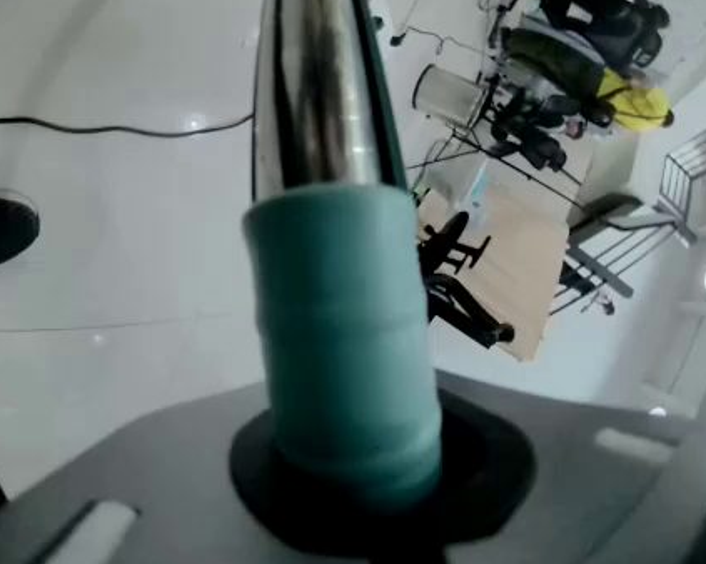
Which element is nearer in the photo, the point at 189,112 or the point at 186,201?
the point at 189,112

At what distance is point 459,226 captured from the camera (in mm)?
1497

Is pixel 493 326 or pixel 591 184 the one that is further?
pixel 591 184

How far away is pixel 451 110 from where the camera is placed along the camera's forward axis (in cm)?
92.5

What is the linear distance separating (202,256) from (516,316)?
254.4cm

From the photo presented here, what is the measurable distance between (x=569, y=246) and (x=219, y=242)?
377.9 cm

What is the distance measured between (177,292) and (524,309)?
267.9 centimetres

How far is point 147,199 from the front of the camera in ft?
1.258

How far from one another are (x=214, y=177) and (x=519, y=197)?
124.48 inches

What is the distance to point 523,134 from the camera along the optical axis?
1.899 meters

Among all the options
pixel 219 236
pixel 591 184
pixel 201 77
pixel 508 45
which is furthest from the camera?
pixel 591 184

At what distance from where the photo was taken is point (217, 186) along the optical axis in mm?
497

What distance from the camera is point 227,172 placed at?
495 mm

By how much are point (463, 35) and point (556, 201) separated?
2.583 metres

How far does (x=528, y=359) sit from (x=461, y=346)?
0.915 metres

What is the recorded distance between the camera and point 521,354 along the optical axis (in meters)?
2.070

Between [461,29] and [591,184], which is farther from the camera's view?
[591,184]

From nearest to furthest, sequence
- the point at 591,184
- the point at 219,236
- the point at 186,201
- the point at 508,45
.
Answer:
the point at 186,201 → the point at 219,236 → the point at 508,45 → the point at 591,184

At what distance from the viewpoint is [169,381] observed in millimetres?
738

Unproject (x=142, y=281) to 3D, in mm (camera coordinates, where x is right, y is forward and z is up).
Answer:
(-467, 477, -11)

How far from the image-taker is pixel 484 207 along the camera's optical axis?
2029mm

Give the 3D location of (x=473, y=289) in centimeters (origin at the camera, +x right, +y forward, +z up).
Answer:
(113.5, 224.9, -9.0)

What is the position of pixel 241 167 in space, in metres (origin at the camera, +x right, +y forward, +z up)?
(-0.259, 0.514, 0.255)
